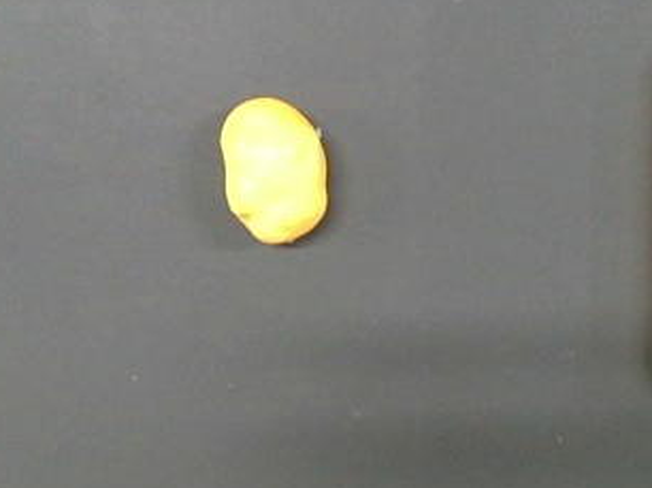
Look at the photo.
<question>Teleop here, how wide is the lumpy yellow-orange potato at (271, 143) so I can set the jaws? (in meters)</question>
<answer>0.062</answer>
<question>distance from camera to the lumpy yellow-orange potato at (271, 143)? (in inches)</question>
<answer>20.3</answer>
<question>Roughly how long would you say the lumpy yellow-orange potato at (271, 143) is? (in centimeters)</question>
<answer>9.3</answer>
